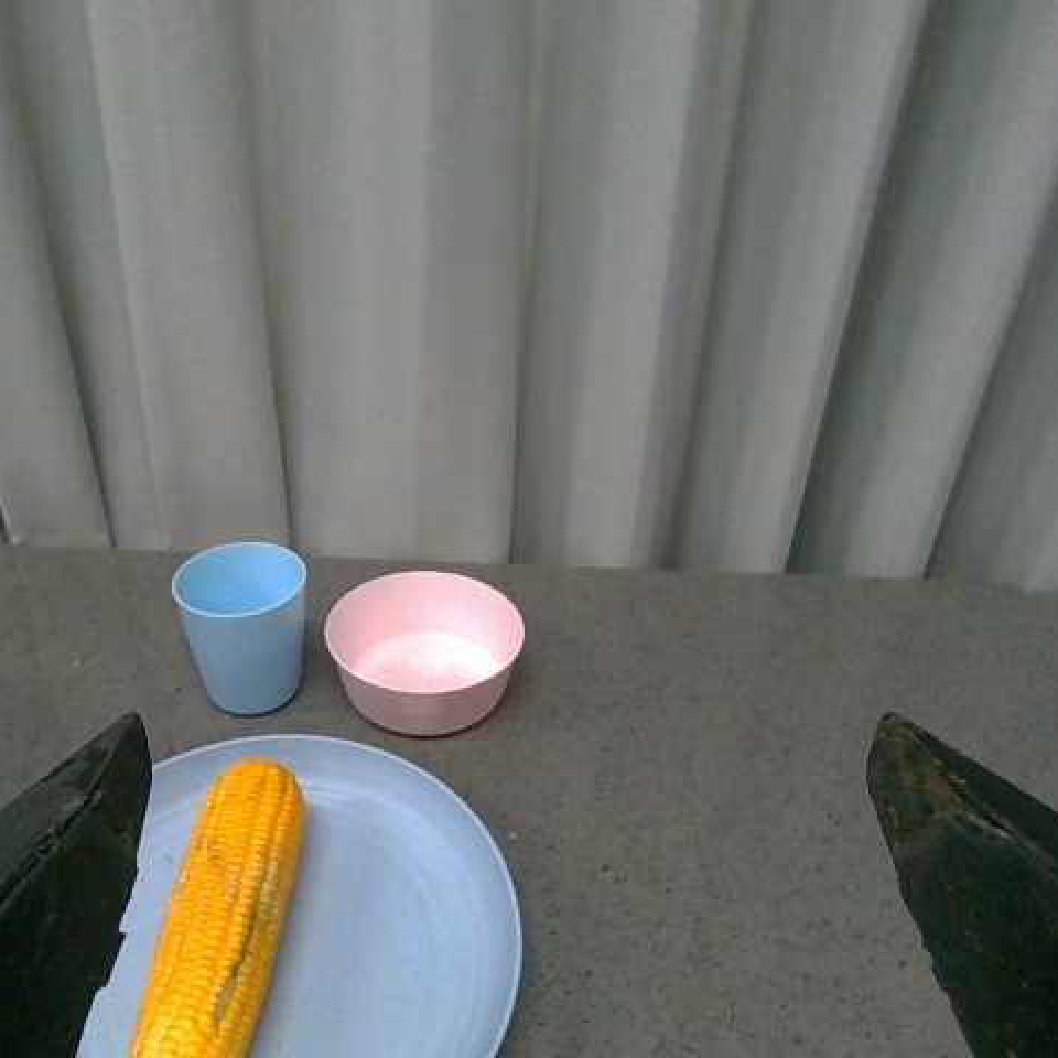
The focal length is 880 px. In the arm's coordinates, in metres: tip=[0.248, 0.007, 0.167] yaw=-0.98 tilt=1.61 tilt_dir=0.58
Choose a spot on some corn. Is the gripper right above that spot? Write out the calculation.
Corn: at (214, 953)
Spot straight below the gripper: below the picture
Error right in the picture ≈ -0.093 m
Error up in the picture ≈ 0.149 m
Picture right, in the arm's axes = (cos(yaw), sin(yaw)) = (cos(-0.98), sin(-0.98)) = (0.557, -0.830)
Picture up, in the arm's axes = (-sin(yaw), cos(yaw)) = (0.830, 0.557)
Move = error right × picture right + error up × picture up = -0.093 × (0.557, -0.830) + 0.149 × (0.830, 0.557) = (0.072, 0.160) m
Target = tip + move = (0.248, 0.007) + (0.072, 0.160) = (0.320, 0.167) m
Distance to move = √(0.072² + 0.160²) = 0.175 m
Lined up (within 0.02 m)? 0.175 ≥ 0.02, so no
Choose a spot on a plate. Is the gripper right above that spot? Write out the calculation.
Plate: at (402, 942)
Spot straight below the gripper: below the picture
Error right in the picture ≈ -0.021 m
Error up in the picture ≈ 0.186 m
Picture right, in the arm's axes = (cos(yaw), sin(yaw)) = (cos(-0.98), sin(-0.98)) = (0.557, -0.830)
Picture up, in the arm's axes = (-sin(yaw), cos(yaw)) = (0.830, 0.557)
Move = error right × picture right + error up × picture up = -0.021 × (0.557, -0.830) + 0.186 × (0.830, 0.557) = (0.143, 0.121) m
Target = tip + move = (0.248, 0.007) + (0.143, 0.121) = (0.391, 0.128) m
Distance to move = √(0.143² + 0.121²) = 0.187 m
Lined up (within 0.02 m)? 0.187 ≥ 0.02, so no
